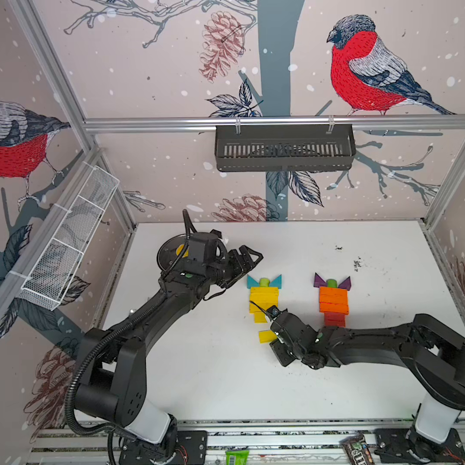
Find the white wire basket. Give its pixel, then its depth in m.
(59, 259), 0.843 m
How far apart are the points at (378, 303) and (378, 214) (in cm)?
40.7
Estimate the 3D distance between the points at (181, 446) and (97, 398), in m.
0.39
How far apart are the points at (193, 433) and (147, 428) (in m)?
0.22
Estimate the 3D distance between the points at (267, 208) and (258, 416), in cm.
72.8
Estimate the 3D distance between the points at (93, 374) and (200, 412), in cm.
42.3
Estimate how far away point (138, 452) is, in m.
0.74
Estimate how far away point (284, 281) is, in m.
1.06
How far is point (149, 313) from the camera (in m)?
0.53
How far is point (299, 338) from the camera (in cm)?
70.1
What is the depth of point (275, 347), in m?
0.81
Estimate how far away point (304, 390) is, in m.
0.84
